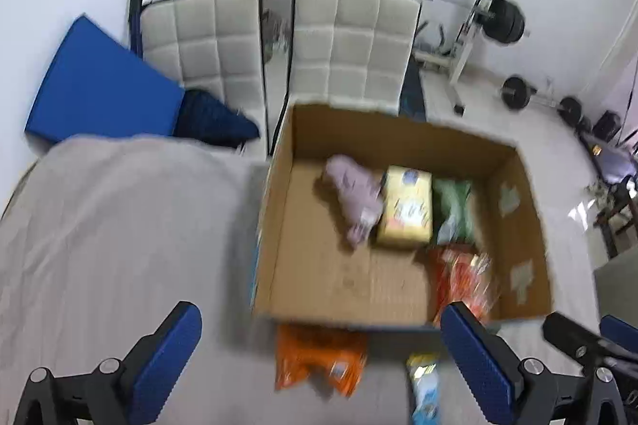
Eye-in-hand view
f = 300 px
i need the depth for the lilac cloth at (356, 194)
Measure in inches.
14.4
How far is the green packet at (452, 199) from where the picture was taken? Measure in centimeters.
37.0
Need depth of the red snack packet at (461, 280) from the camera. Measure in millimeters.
334
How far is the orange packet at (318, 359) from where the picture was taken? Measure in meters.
0.278
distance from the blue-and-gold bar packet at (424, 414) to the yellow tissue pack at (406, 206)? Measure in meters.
0.264
